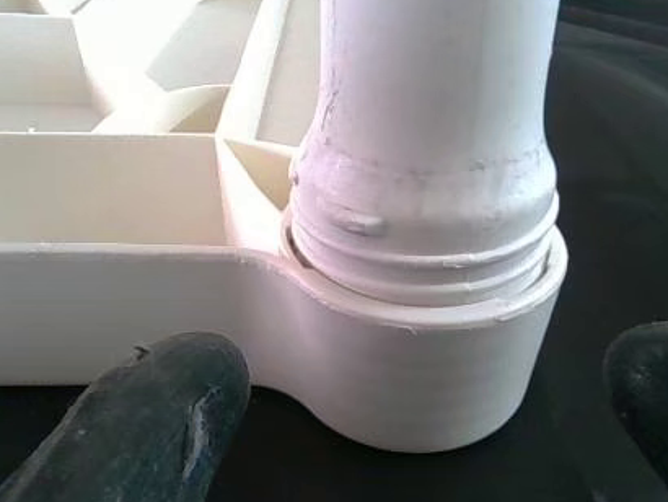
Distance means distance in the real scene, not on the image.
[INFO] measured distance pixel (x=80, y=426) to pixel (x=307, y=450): 6.4cm.
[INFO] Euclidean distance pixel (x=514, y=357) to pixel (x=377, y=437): 3.0cm.
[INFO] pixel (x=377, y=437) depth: 12.2cm.
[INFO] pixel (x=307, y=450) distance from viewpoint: 12.4cm.
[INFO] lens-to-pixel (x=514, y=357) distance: 11.4cm.
